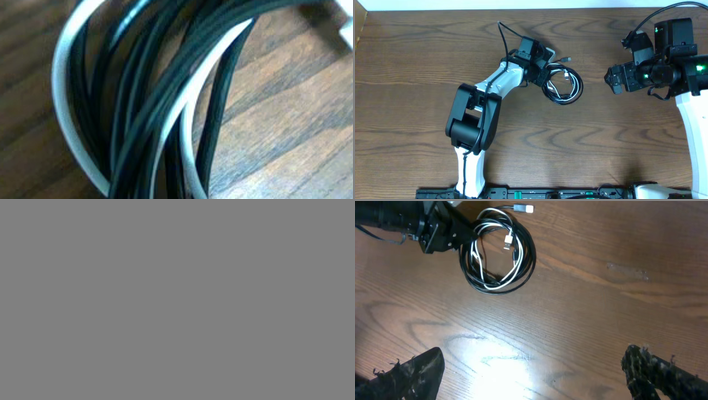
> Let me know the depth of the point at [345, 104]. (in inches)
5.1 inches, roughly.
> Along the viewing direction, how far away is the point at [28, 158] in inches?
About 4.1 inches from the camera.
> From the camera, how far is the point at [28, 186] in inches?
Somewhere near 4.1 inches.
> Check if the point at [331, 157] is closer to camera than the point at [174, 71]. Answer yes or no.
no
